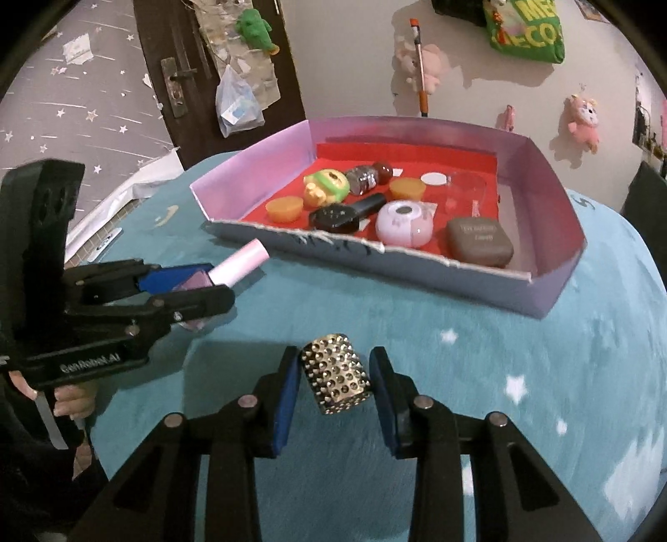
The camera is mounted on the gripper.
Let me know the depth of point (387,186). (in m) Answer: 0.272 metres
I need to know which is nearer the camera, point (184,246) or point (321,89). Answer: point (184,246)
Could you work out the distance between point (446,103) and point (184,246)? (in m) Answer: 1.185 metres
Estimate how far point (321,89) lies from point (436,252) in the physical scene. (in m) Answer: 1.351 metres
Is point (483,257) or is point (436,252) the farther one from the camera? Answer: point (436,252)
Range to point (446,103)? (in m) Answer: 0.839 metres
